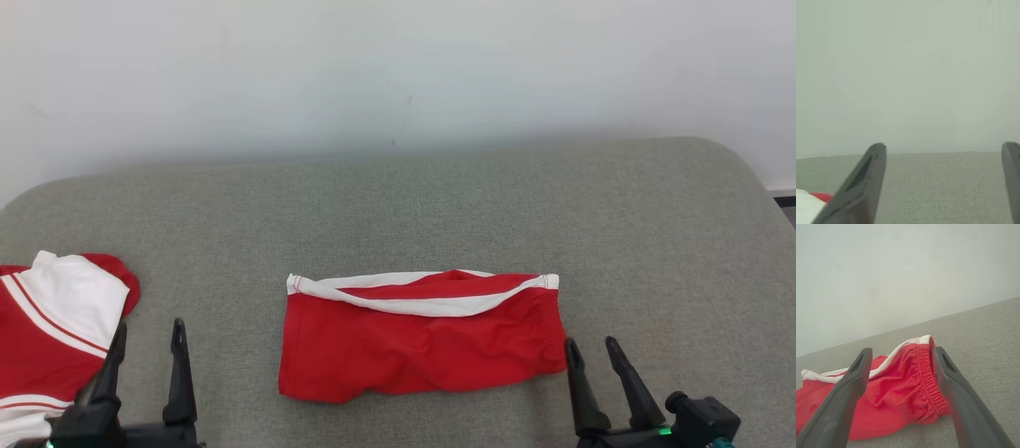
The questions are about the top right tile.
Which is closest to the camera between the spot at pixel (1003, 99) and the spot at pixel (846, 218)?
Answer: spot at pixel (846, 218)
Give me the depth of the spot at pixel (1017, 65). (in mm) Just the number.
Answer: 582
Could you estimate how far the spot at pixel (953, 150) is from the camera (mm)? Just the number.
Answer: 651
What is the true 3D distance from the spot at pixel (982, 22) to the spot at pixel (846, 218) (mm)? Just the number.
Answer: 557
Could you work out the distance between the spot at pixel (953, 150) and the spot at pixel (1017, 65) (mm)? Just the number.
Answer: 234
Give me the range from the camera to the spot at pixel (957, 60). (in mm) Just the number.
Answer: 595
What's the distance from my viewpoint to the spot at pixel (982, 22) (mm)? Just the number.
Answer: 568
